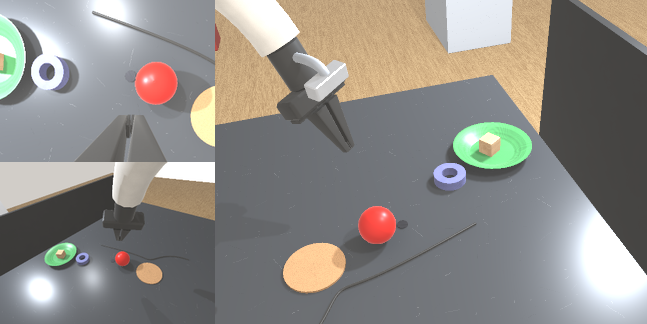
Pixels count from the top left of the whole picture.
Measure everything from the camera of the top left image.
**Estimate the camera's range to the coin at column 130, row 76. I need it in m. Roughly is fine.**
0.31 m

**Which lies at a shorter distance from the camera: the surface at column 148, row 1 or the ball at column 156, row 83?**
the ball at column 156, row 83

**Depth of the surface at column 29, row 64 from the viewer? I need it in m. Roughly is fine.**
0.39 m

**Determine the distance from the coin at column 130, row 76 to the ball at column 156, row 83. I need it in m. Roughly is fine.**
0.08 m

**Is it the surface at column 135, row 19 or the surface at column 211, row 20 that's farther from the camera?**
the surface at column 135, row 19

